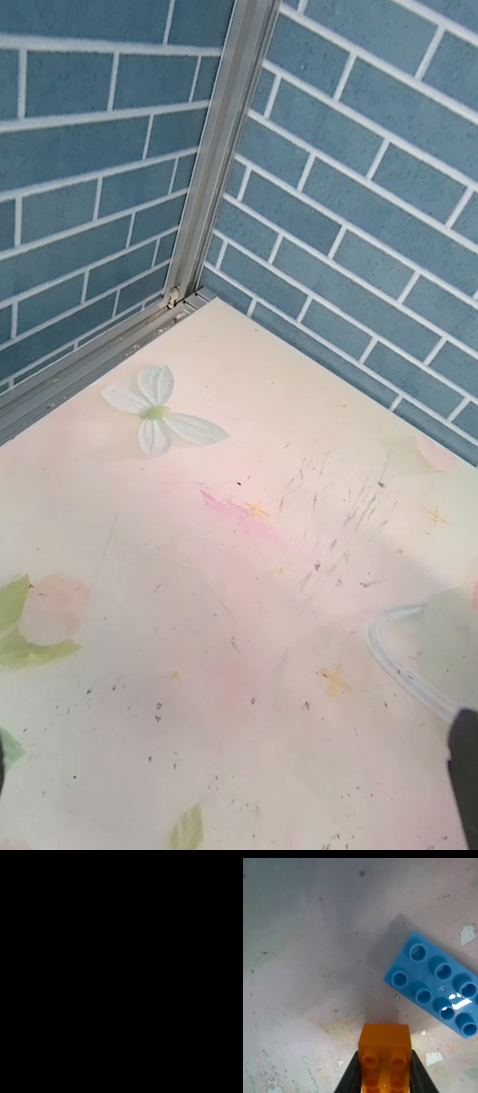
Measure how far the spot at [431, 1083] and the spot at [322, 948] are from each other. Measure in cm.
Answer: About 10.2 cm apart.
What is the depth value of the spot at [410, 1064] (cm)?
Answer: Looks like 7.5 cm.
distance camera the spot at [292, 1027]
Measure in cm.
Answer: It's roughly 13.3 cm from the lens.
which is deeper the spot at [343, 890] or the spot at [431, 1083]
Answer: It would be the spot at [343, 890].
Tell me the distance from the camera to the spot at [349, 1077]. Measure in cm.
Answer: That's 7.0 cm.
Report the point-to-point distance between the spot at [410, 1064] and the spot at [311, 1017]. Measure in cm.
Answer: About 8.9 cm, straight-line.
